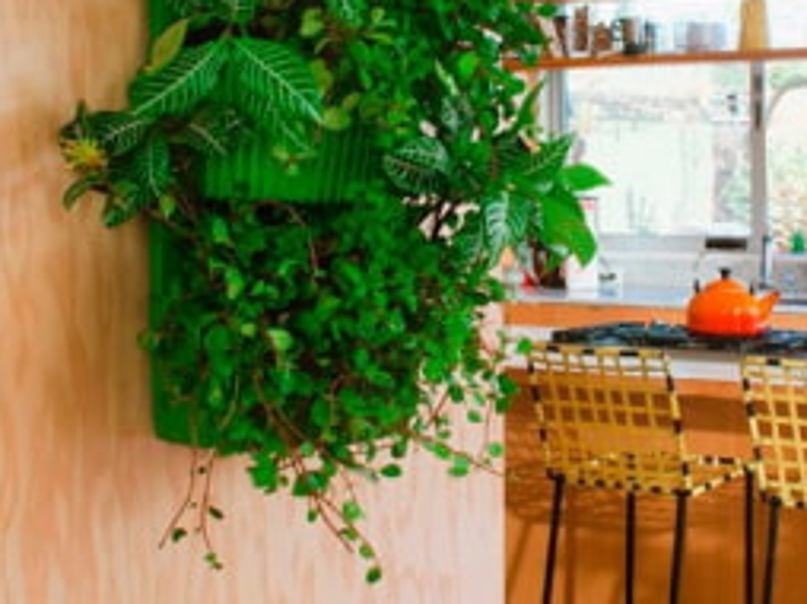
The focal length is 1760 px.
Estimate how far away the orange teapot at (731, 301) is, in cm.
432.0
